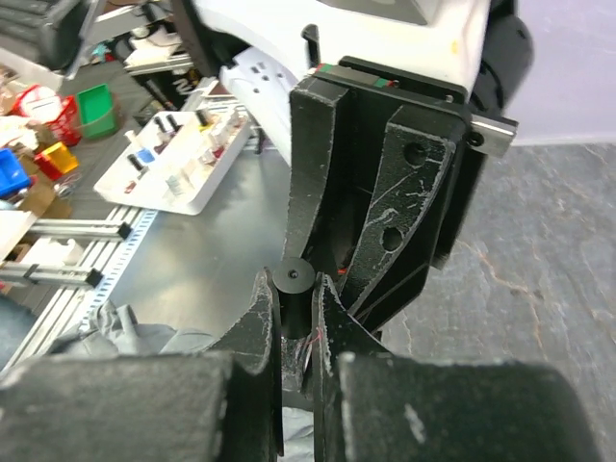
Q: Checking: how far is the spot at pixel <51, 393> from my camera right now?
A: Around 3.3 centimetres.
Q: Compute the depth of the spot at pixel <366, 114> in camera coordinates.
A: Around 13.6 centimetres.
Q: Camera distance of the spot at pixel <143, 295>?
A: Around 63.3 centimetres.
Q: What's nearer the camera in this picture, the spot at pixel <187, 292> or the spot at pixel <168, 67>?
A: The spot at pixel <187, 292>.
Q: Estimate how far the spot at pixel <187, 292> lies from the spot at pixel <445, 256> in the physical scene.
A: Around 51.2 centimetres.
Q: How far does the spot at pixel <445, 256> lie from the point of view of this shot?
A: Around 18.4 centimetres.
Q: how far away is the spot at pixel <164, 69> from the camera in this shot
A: Around 118.0 centimetres.
